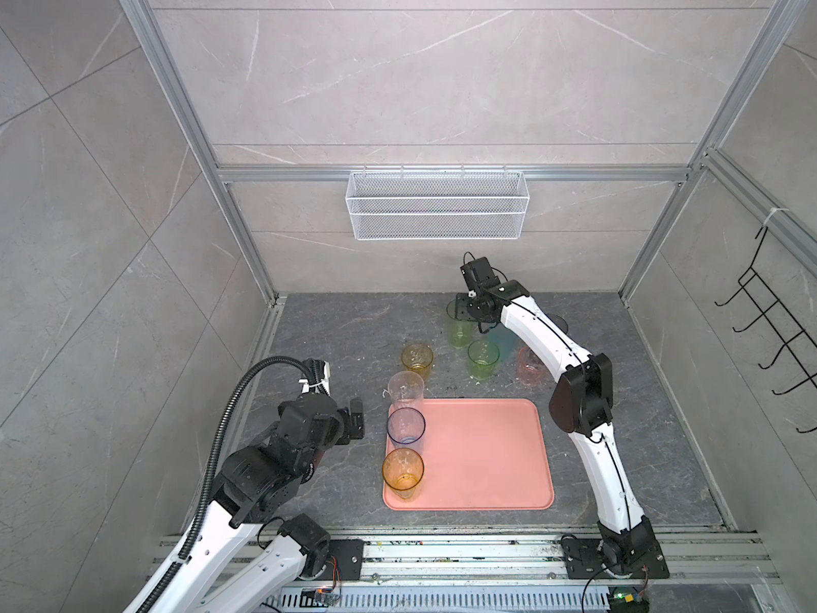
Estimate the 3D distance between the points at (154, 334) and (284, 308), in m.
0.470
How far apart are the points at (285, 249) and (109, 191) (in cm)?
50.0
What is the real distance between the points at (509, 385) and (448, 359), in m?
0.186
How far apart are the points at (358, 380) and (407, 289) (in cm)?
37.6
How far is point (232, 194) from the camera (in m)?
1.000
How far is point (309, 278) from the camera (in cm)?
122.5
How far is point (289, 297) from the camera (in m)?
1.242
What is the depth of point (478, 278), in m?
0.791
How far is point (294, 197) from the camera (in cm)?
100.9
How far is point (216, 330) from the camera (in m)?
0.966
